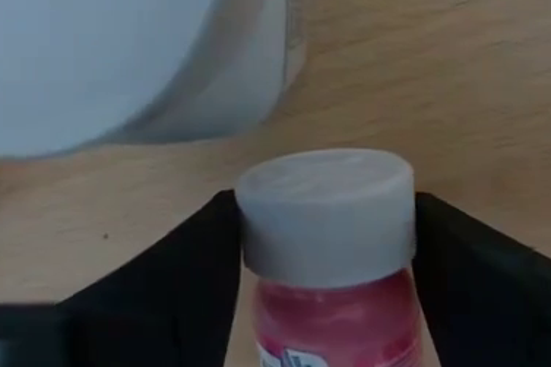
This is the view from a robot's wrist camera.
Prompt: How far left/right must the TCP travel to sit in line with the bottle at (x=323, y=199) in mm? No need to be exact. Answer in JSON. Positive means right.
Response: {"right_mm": -3}

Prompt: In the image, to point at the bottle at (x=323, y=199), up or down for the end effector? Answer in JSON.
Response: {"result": "up"}

